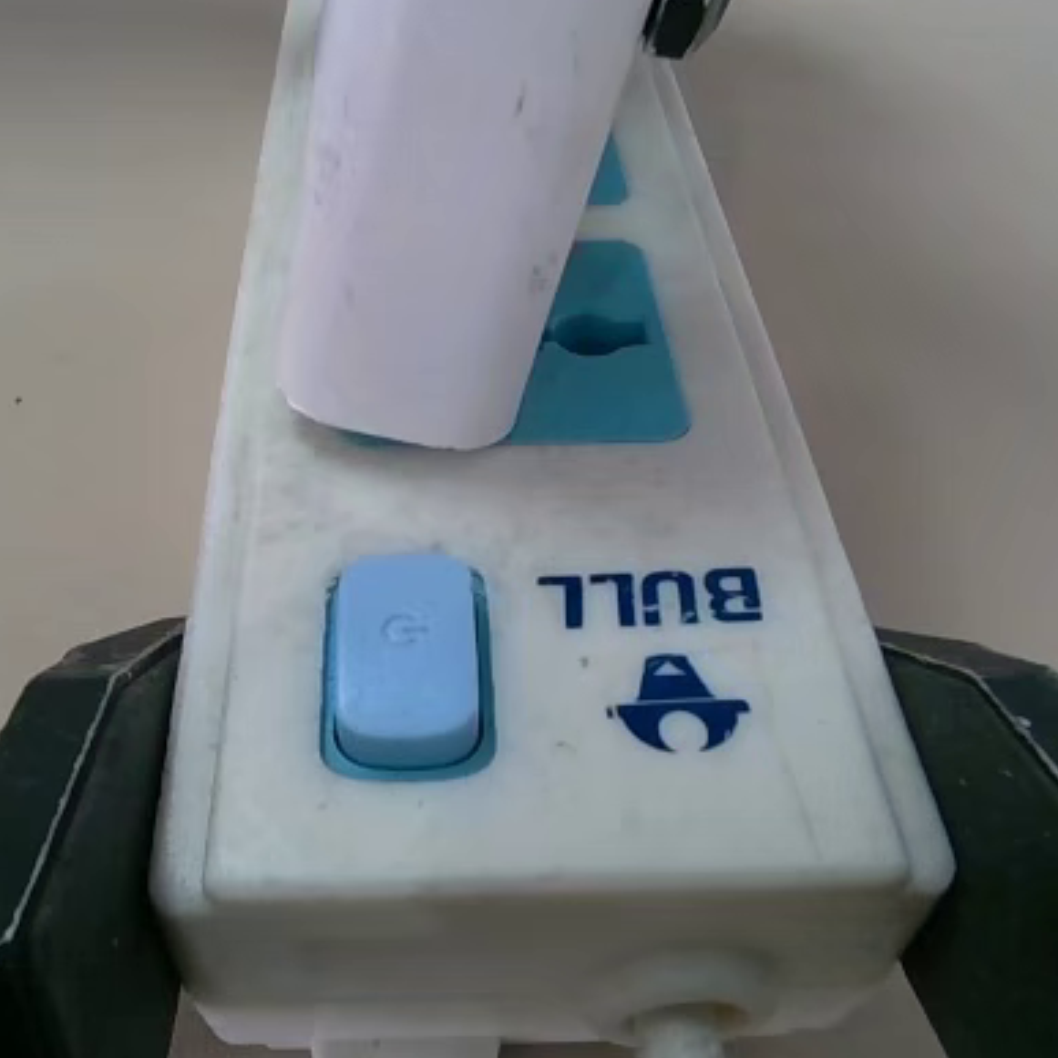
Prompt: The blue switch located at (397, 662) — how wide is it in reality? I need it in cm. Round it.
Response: approx. 1 cm

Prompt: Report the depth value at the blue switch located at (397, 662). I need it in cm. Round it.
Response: approx. 8 cm

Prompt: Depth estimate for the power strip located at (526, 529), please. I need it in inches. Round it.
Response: approx. 4 in

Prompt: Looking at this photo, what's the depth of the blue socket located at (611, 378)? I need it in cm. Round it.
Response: approx. 10 cm

